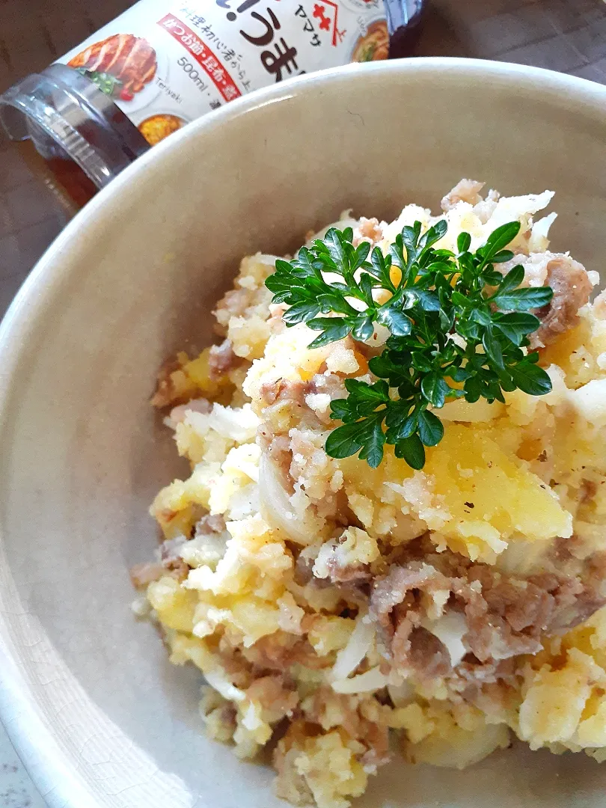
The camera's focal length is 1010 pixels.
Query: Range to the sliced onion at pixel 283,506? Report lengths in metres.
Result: 0.243
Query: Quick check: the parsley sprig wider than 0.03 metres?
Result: Yes.
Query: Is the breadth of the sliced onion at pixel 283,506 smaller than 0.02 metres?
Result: Yes.
